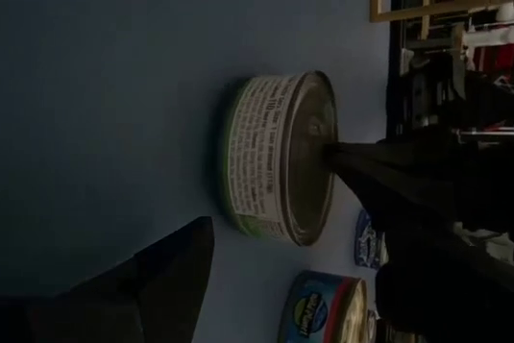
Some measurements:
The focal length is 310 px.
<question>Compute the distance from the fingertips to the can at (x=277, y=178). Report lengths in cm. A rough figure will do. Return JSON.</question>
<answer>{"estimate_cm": 3}</answer>
